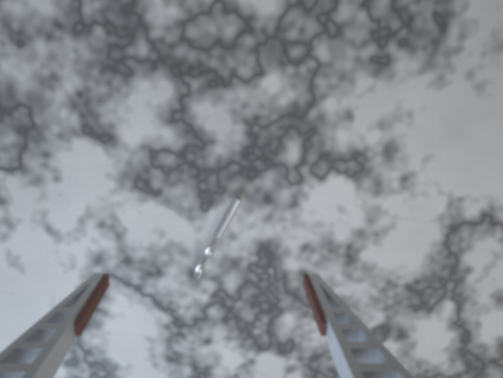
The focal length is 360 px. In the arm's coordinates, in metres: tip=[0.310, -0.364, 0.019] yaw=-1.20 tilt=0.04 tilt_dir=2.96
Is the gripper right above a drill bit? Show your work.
Drill bit: pixel (217, 236)
Where the gripper would land: (212, 236)
Gap right in the image ≈ 0.003 m
Gap up in the image ≈ 0.003 m
Image right, in the arm's axes = (cos(yaw), sin(yaw)) = (cos(-1.20), sin(-1.20)) = (0.362, -0.932)
Image up, in the arm's axes = (-sin(yaw), cos(yaw)) = (0.932, 0.362)
Move = gap right · image right + gap up · image up = 0.003 · (0.362, -0.932) + 0.003 · (0.932, 0.362) = (0.004, -0.002) m
Target = tip + move = (0.310, -0.364) + (0.004, -0.002) = (0.314, -0.366) m
Length of the move = √(0.004² + (-0.002)²) = 0.004 m
Lined up (within 0.02 m)? 0.004 < 0.02, so yes
